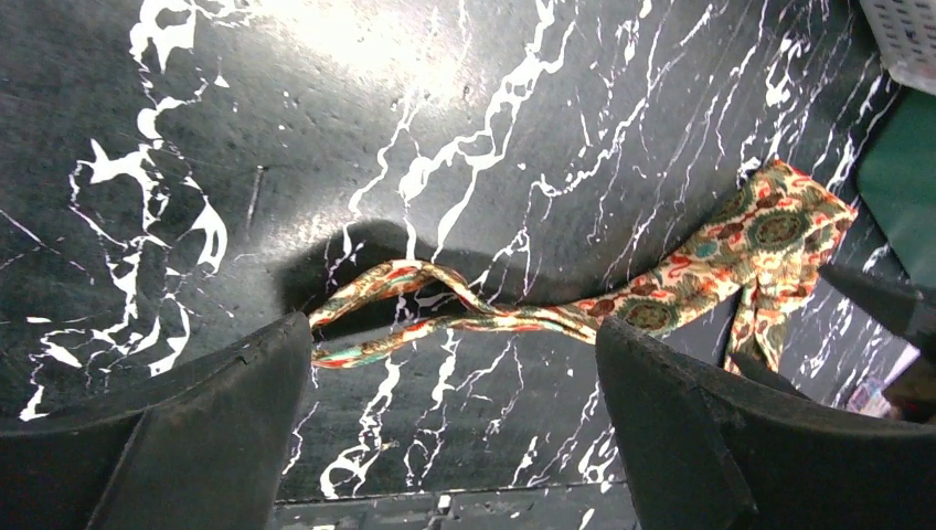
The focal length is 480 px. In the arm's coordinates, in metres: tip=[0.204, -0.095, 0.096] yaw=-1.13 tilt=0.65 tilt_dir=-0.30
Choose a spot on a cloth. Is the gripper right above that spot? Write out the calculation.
Cloth: pixel (755, 253)
Spot straight below the gripper: (386, 259)
Gap right in the picture ≈ 0.228 m
Gap up in the picture ≈ -0.031 m
Picture right, in the arm's axes = (cos(yaw), sin(yaw)) = (cos(-1.13), sin(-1.13)) = (0.427, -0.904)
Picture up, in the arm's axes = (-sin(yaw), cos(yaw)) = (0.904, 0.427)
Move = gap right × picture right + gap up × picture up = 0.228 × (0.427, -0.904) + (-0.031) × (0.904, 0.427) = (0.069, -0.219) m
New position = tip + move = (0.204, -0.095) + (0.069, -0.219) = (0.273, -0.314) m
Distance to move = √(0.069² + (-0.219)²) = 0.230 m
Lined up (within 0.02 m)? 0.230 ≥ 0.02, so no
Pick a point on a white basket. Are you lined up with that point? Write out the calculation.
White basket: pixel (914, 49)
Spot straight below the gripper: (386, 259)
Gap right in the picture ≈ 0.360 m
Gap up in the picture ≈ 0.084 m
Picture right, in the arm's axes = (cos(yaw), sin(yaw)) = (cos(-1.13), sin(-1.13)) = (0.427, -0.904)
Picture up, in the arm's axes = (-sin(yaw), cos(yaw)) = (0.904, 0.427)
Move = gap right × picture right + gap up × picture up = 0.360 × (0.427, -0.904) + 0.084 × (0.904, 0.427) = (0.230, -0.290) m
New position = tip + move = (0.204, -0.095) + (0.230, -0.290) = (0.434, -0.385) m
Distance to move = √(0.230² + (-0.290)²) = 0.370 m
Lined up (within 0.02 m)? 0.370 ≥ 0.02, so no
